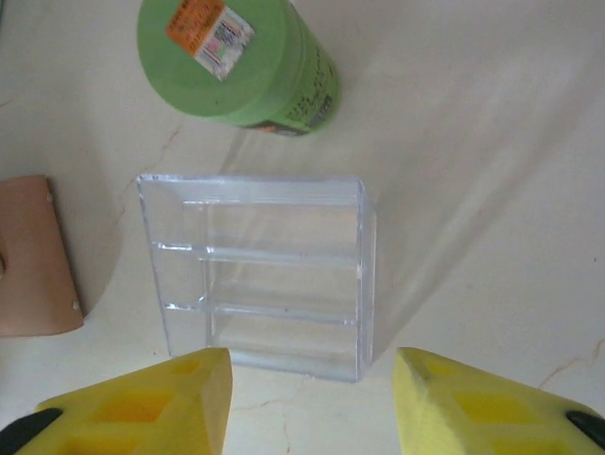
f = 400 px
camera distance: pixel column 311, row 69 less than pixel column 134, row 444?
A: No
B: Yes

A: No

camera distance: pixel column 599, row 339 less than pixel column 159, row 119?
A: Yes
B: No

A: Yes

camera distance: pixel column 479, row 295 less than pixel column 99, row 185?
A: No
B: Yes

B: Yes

